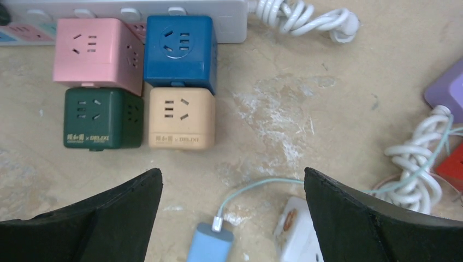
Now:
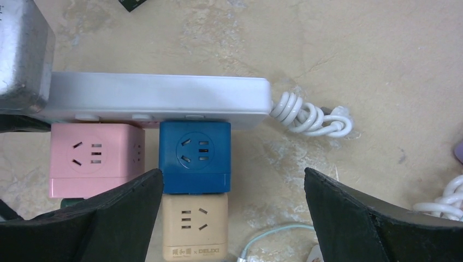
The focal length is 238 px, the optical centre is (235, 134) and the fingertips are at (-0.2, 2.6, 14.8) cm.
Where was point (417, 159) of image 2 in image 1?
[389, 105]
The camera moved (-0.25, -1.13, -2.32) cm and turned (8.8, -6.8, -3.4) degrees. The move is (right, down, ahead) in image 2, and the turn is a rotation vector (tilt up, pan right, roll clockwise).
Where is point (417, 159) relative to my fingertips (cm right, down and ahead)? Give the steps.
Same point in image 1: (389, 105)
Lens distortion: small
Corrected for the turn = (389, 105) rotated by (-8.8, 6.8, 3.4) degrees = (432, 152)
Disparity in x = 432 - 417 = 15 px
Pixels from centre = 432 - 235 = 197 px
Depth = (focal length · move right - pixels from centre · move ahead) / disparity = (238 · (-0.25) - 197 · (-2.32)) / 15 = (-59.5 - (-457.04)) / 15 = 397.54 / 15 = 26.5 cm
Right of the camera ≈ 20.5 cm
Down from the camera ≈ 2.9 cm
From the fingertips = (right, down, depth) - fingertips = (20.5, 2.9, 26.5) - (-0.2, 2.6, 14.8) = (20.7, 0.3, 11.7) cm
Between the fingers? no
